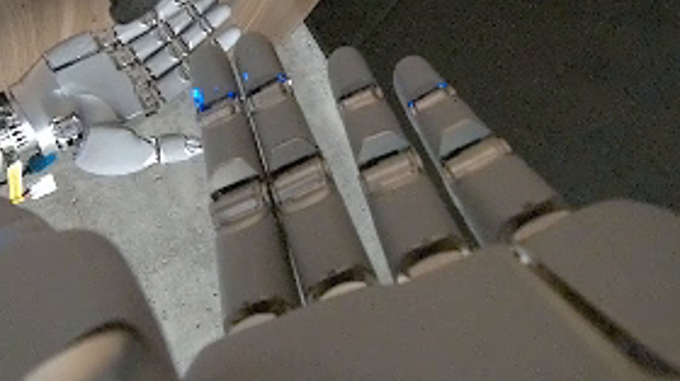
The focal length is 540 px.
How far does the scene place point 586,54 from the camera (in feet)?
2.363

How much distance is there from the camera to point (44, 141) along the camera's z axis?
1.326ft

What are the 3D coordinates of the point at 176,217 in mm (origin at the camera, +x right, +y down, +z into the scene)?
(-295, 43, 936)

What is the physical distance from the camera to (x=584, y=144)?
781mm

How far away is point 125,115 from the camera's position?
45.0 cm

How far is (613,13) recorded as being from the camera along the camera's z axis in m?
0.674

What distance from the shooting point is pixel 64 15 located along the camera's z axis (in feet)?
1.841

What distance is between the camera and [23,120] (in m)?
0.397

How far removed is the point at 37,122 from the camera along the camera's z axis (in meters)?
0.402

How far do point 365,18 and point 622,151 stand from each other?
463 mm

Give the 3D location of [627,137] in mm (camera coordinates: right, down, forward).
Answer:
(355, -65, 732)

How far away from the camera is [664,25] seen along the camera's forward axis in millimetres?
642

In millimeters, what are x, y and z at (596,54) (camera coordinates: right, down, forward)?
(313, -158, 712)
